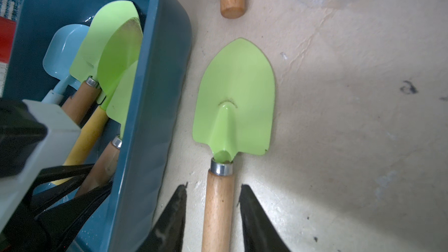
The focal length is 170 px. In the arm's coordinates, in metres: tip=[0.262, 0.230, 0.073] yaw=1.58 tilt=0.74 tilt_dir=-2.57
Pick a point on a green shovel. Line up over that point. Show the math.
Green shovel: at (235, 95)
Spot straight below the gripper: (244, 172)
Gap right in the picture ≈ -0.002 m
Gap up in the picture ≈ 0.062 m
Picture right, in the arm's axes = (cos(yaw), sin(yaw)) = (cos(1.58), sin(1.58)) = (-0.009, 1.000)
Picture up, in the arm's axes = (-sin(yaw), cos(yaw)) = (-1.000, -0.009)
Move = gap right × picture right + gap up × picture up = -0.002 × (-0.009, 1.000) + 0.062 × (-1.000, -0.009) = (-0.062, -0.003) m
New position = tip + move = (0.262, 0.230) + (-0.062, -0.003) = (0.200, 0.227) m
Distance to move = √((-0.062)² + (-0.003)²) = 0.062 m
Lined up to begin with (within 0.02 m)? 0.062 ≥ 0.02, so no
